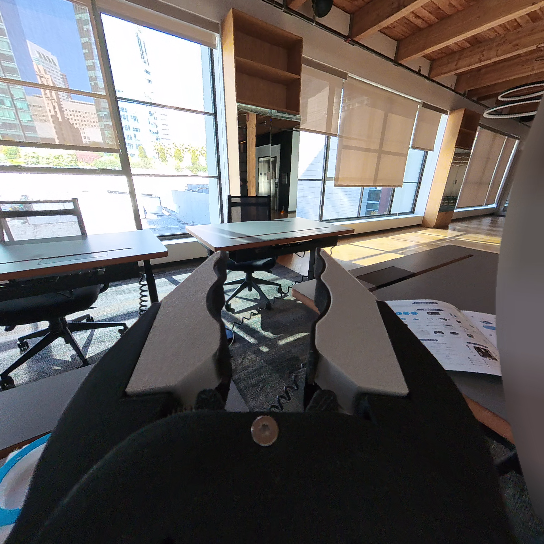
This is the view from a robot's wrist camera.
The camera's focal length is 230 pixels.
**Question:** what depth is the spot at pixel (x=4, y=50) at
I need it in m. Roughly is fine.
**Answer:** 2.10 m

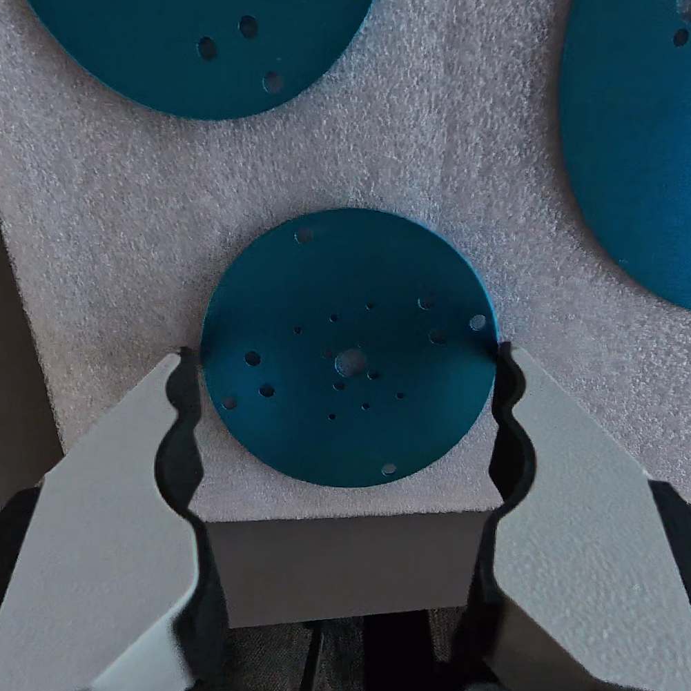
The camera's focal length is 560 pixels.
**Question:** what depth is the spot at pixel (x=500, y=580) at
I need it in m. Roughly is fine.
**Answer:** 0.07 m

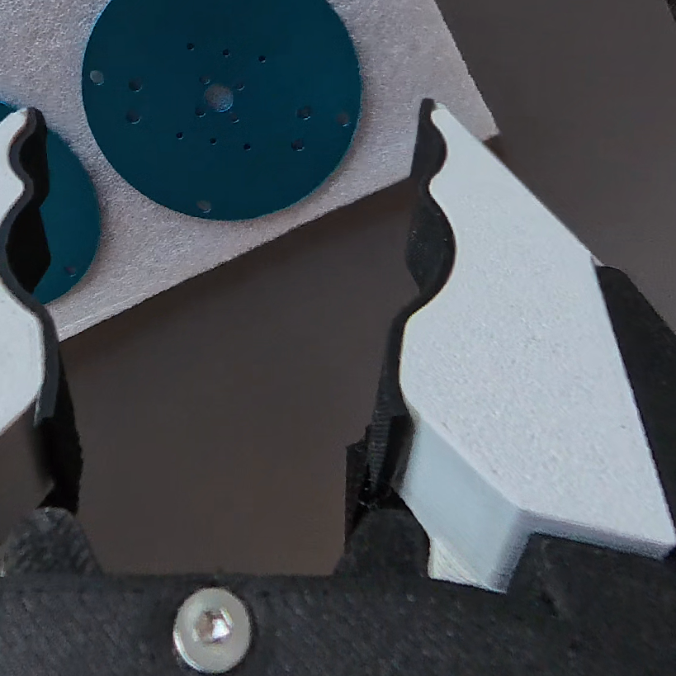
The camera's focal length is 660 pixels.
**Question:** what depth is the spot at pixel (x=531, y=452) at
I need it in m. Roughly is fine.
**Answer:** 0.08 m

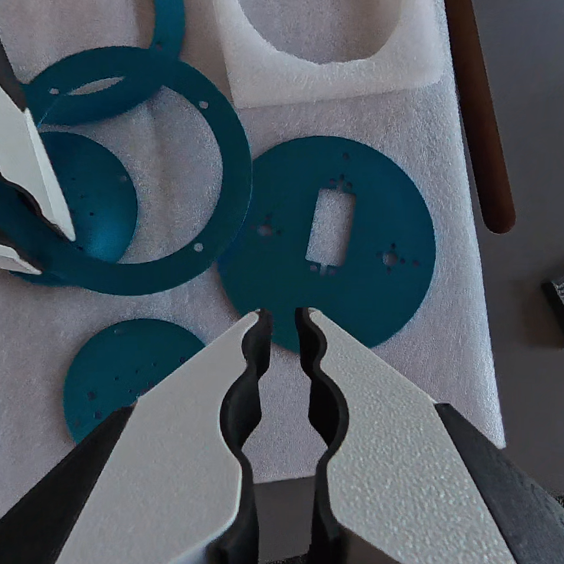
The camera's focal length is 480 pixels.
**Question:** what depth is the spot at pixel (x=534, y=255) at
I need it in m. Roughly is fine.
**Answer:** 0.28 m

